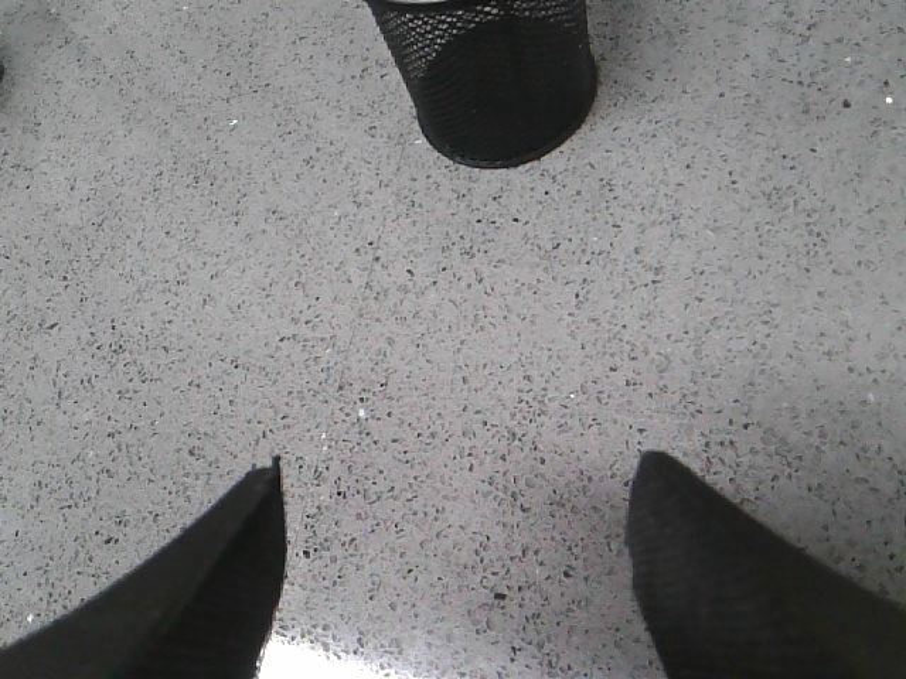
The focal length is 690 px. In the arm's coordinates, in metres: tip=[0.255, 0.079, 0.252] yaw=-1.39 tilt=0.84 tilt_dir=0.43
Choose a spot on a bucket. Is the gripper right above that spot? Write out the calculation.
Bucket: at (489, 78)
Where the gripper would land: (569, 581)
Gap right in the image ≈ -0.005 m
Gap up in the image ≈ 0.174 m
Image right, in the arm's axes = (cos(yaw), sin(yaw)) = (cos(-1.39), sin(-1.39)) = (0.180, -0.984)
Image up, in the arm's axes = (-sin(yaw), cos(yaw)) = (0.984, 0.180)
Move = gap right · image right + gap up · image up = -0.005 · (0.180, -0.984) + 0.174 · (0.984, 0.180) = (0.170, 0.036) m
Goal = tip + move = (0.255, 0.079) + (0.170, 0.036) = (0.425, 0.115) m
Length of the move = √(0.170² + 0.036²) = 0.174 m
Lined up (within 0.02 m)? 0.174 ≥ 0.02, so no
